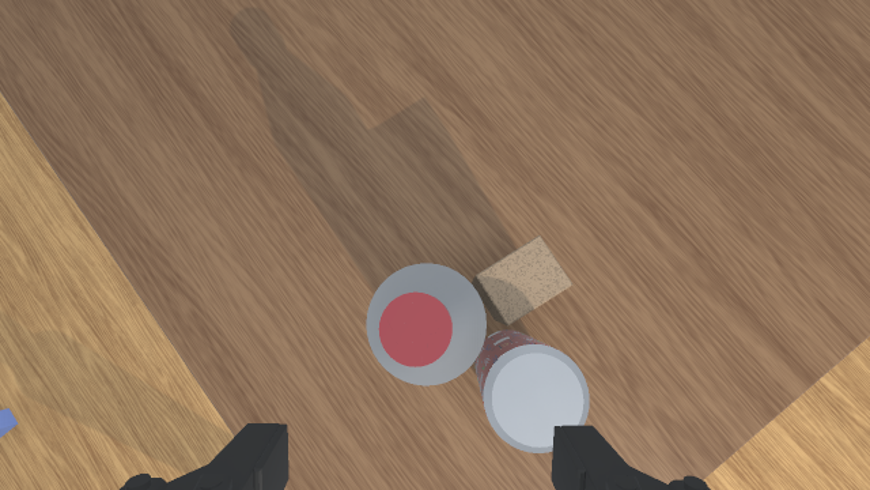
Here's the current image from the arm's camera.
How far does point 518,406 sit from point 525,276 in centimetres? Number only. 7.3
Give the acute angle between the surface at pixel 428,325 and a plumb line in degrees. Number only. 90
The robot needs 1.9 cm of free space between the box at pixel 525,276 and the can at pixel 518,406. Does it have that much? No.
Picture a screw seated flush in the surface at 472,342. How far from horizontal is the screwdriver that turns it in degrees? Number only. 28
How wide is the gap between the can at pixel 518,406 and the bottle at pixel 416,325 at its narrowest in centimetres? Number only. 0.8
